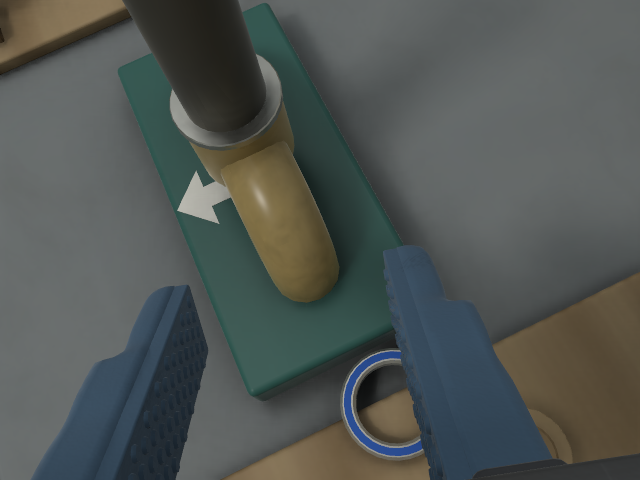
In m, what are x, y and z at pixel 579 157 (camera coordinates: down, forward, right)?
(-0.037, 0.273, 0.115)

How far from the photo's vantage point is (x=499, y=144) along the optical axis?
10.98 inches

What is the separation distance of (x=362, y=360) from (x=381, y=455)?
0.035 meters

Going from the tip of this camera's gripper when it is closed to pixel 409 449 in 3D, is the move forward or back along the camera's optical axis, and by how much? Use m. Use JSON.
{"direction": "forward", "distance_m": 0.071}

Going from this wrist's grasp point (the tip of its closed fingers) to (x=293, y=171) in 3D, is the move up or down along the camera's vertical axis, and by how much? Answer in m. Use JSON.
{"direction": "up", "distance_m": 0.039}

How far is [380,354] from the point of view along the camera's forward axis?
236 millimetres

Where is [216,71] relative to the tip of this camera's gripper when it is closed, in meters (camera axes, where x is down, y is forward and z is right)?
(-0.063, 0.023, -0.023)

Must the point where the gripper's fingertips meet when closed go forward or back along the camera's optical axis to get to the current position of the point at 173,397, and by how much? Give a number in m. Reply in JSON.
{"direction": "back", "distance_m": 0.031}

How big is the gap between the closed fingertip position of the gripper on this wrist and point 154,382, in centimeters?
4.6

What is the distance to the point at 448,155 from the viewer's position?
0.280 metres

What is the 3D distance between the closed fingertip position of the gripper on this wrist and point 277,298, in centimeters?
9.1

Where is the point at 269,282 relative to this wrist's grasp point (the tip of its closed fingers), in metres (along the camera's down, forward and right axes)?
(0.002, 0.092, -0.013)

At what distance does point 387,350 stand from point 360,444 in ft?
0.118

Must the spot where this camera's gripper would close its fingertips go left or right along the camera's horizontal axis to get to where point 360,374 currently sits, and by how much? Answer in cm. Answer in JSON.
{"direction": "right", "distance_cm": 2.2}

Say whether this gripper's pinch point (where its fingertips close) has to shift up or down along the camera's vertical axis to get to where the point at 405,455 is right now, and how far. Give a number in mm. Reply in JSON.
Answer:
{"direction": "down", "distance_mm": 63}

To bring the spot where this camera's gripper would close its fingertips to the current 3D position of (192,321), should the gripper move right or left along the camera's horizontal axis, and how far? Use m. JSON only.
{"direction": "left", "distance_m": 0.024}

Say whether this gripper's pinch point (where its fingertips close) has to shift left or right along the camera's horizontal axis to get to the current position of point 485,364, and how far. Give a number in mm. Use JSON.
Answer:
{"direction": "right", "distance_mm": 33}

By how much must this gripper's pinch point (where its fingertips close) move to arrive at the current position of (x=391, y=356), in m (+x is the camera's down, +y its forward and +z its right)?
(0.029, 0.083, 0.034)

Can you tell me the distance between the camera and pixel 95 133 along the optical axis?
0.305 metres
